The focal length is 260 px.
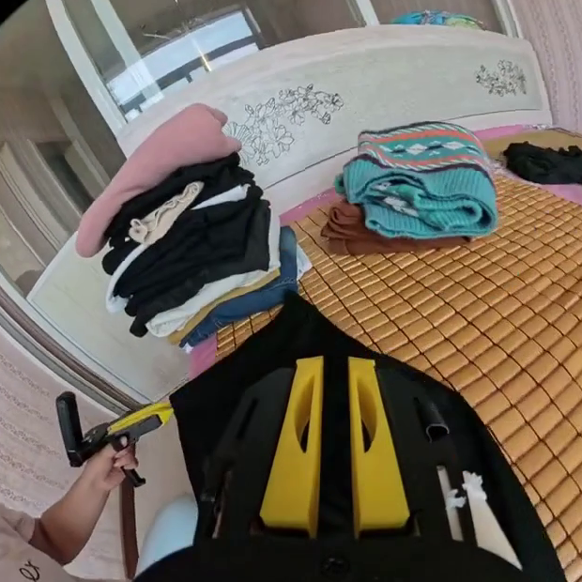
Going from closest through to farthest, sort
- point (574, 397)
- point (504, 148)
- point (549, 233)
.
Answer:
point (574, 397) < point (549, 233) < point (504, 148)

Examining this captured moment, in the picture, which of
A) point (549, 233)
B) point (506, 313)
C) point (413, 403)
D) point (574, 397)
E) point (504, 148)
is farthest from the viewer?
point (504, 148)

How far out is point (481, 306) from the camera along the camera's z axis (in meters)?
0.29

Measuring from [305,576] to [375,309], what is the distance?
0.37 meters

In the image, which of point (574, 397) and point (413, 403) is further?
point (574, 397)

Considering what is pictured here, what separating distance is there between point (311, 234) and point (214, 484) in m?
0.65

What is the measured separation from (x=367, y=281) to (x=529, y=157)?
653 mm

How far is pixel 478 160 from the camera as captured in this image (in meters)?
0.37

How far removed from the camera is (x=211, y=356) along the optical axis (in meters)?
0.49

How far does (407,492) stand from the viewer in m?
0.05

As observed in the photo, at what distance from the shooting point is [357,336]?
1.157 feet

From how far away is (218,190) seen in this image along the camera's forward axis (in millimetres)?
412

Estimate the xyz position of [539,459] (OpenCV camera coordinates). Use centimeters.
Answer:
(22.7, 14.1, 13.4)

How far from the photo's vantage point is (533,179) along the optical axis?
1.598 ft

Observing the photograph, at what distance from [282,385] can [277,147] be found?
84.8 cm

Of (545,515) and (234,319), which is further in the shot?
(234,319)

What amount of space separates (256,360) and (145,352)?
1.03m

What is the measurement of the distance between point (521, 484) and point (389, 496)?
0.22 metres

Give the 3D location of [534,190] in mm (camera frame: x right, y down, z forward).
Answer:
(567, -298, 460)

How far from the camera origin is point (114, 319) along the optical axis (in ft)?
3.44

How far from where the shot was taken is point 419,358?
0.28 metres

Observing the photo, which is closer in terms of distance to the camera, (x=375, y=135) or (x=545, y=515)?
(x=545, y=515)

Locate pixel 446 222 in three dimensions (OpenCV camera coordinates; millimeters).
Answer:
(225, -116, 353)
